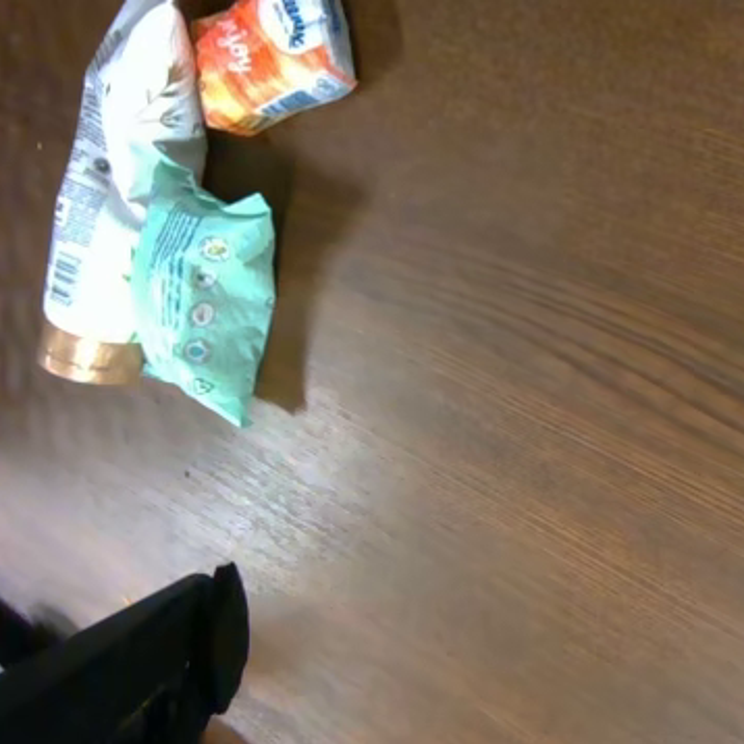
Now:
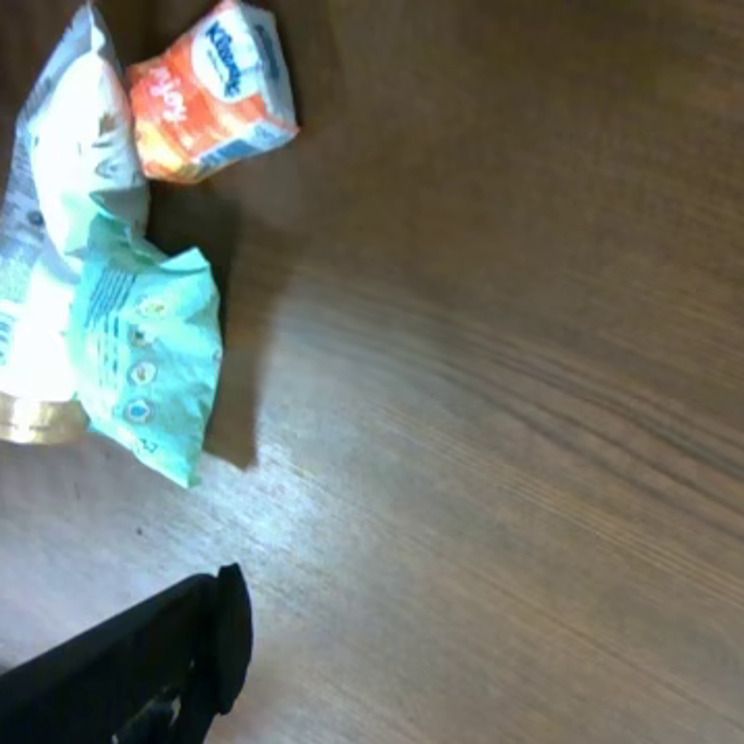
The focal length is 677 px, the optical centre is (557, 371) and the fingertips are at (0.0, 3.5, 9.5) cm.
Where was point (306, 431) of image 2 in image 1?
[354, 374]
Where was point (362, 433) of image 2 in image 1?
[409, 376]
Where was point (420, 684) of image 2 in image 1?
[460, 619]
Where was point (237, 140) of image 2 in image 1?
[299, 91]
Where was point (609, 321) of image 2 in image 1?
[654, 265]
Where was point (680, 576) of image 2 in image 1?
[718, 511]
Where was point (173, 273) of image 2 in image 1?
[236, 216]
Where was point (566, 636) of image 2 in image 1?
[604, 570]
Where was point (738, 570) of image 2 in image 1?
out of view
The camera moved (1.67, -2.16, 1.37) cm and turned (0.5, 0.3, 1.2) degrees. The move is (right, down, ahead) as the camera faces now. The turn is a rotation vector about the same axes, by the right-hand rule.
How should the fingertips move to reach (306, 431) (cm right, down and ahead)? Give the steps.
In image 1: (354, 374)
Lens distortion: small
With the camera's turn undone = (354, 374) rotated by (-0.5, -0.3, -1.2) degrees = (350, 384)
Parallax in y = 384 - 431 = -47 px
Pixels from centre = 384 - 371 = 13 px
Depth = (focal length × move down - pixels from centre × move ahead) / parallax = (677 × (-2.16) - 13 × 1.37) / (-47) = (-1462.32 - 17.81) / (-47) = -1480.13 / (-47) = 31.5 cm
Right of the camera = (x - centre x) × depth / focal length = (306 - 557) × 31.5 / 677 = -11.7 cm
Down from the camera = (y - centre y) × depth / focal length = (431 - 371) × 31.5 / 677 = 2.8 cm
From the fingertips = (right, down, depth) - fingertips = (-11.7, 2.8, 31.5) - (0.0, 3.5, 9.5) = (-11.7, -0.7, 22.0) cm
Would closing now pinch that exact spot? no
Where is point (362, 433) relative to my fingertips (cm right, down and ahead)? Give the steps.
In image 1: (409, 376)
Lens distortion: small
With the camera's turn undone = (409, 376) rotated by (-0.5, -0.3, -1.2) degrees = (405, 385)
Parallax in y = 385 - 433 = -48 px
Pixels from centre = 385 - 371 = 14 px
Depth = (focal length × move down - pixels from centre × move ahead) / parallax = (677 × (-2.16) - 14 × 1.37) / (-48) = (-1462.32 - 19.18) / (-48) = -1481.5 / (-48) = 30.9 cm
Right of the camera = (x - centre x) × depth / focal length = (362 - 557) × 30.9 / 677 = -8.9 cm
Down from the camera = (y - centre y) × depth / focal length = (433 - 371) × 30.9 / 677 = 2.8 cm
From the fingertips = (right, down, depth) - fingertips = (-8.9, 2.8, 30.9) - (0.0, 3.5, 9.5) = (-8.9, -0.7, 21.4) cm
Would closing now pinch that exact spot? no
